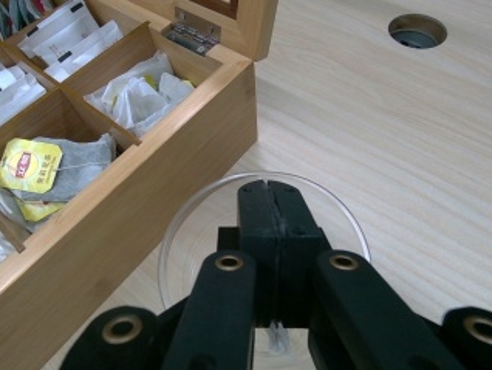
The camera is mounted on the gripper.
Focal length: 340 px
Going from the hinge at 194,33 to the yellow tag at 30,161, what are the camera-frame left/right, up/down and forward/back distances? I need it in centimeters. 8.6 cm left, 8.2 cm down, 2.7 cm back.
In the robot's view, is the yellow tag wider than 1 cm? Yes.
